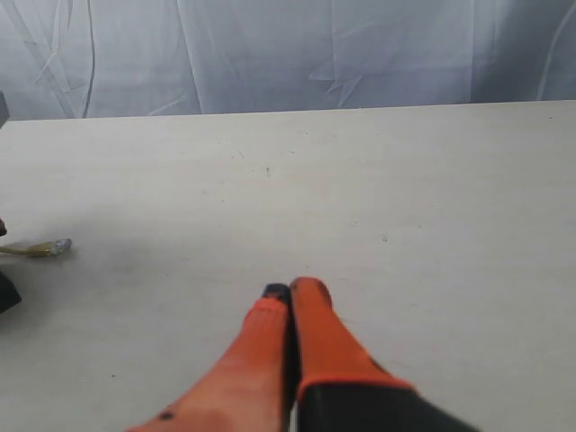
**Give me the depth of the spot at pixel 545,296.**
361 mm.

**does the spot at pixel 566,27 exceed 1000 mm in distance from the camera**
No.

**The spot at pixel 156,389 — depth?**
311 mm.

**the depth at the spot at pixel 508,229?**
433 mm.

